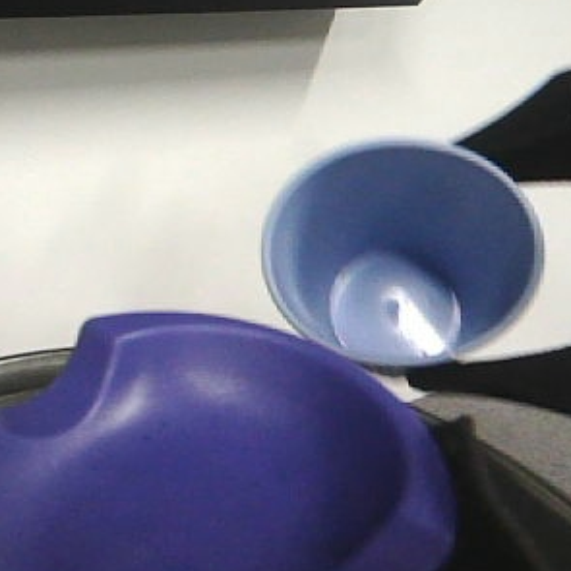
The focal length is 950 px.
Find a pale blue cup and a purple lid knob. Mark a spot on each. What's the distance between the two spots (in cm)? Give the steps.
Pale blue cup: pixel (403, 256), depth ≈ 34.8 cm
Purple lid knob: pixel (169, 513), depth ≈ 10.1 cm
Gap across the image ≈ 8.5 cm
Depth gap = 34.8 - 10.1 = 24.7 cm
Distance = √(gap across the image² + depth gap²) = √(8.5² + 24.7²) = 26.1 cm
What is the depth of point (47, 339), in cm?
51.4
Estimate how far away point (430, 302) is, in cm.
33.6
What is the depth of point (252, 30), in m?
0.54
